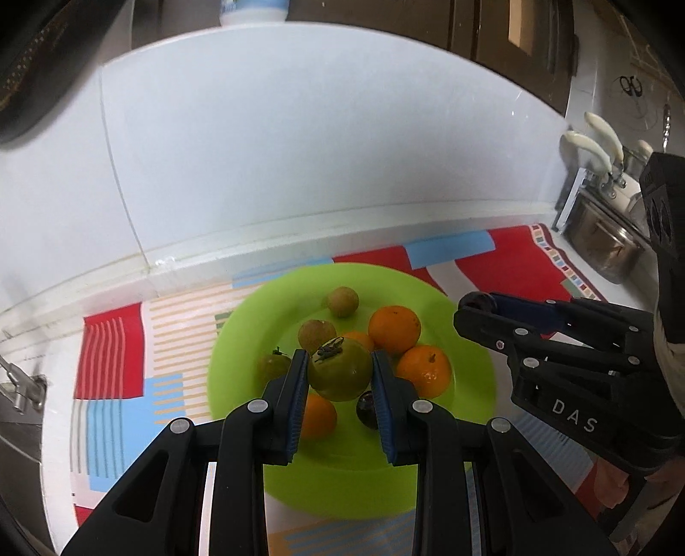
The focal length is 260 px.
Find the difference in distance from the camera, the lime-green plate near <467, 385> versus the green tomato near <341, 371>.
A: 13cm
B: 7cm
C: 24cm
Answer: B
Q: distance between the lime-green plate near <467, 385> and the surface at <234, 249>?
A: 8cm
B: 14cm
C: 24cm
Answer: C
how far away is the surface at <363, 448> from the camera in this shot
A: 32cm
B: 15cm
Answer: B
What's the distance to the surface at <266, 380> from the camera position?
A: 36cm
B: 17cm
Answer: B
